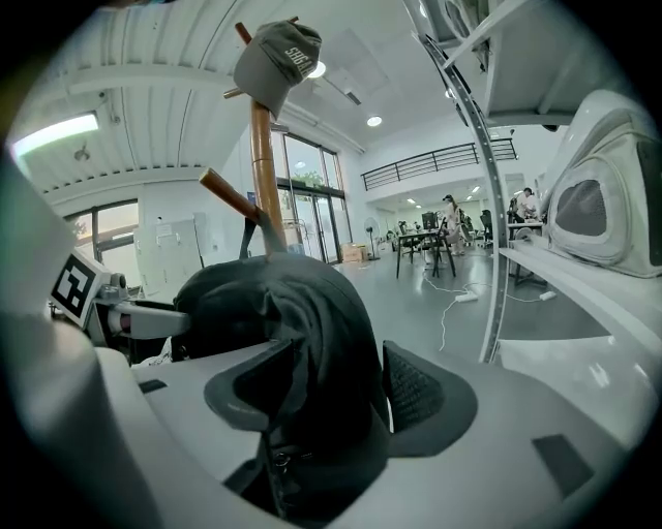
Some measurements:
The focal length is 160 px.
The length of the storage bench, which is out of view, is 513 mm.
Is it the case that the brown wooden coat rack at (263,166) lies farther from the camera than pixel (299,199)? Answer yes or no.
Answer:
No.
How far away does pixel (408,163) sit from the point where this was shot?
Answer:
464 cm.
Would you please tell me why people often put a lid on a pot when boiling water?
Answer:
A lid keeps the heat in, so the water boils sooner.
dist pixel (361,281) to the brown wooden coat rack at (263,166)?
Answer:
294 cm.
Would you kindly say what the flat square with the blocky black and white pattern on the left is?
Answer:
It is a printed visual marker, similar to a QR code.
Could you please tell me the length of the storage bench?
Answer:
513 mm
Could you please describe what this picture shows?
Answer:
A wide-angle view past a gripper shows a black fabric item up close and a wooden stand with a cap on it, in a bright, high-ceilinged room with white shelving and people near tables in the background.
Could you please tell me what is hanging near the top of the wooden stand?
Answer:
A grey cap with pale lettering is hanging near the top of the wooden stand.
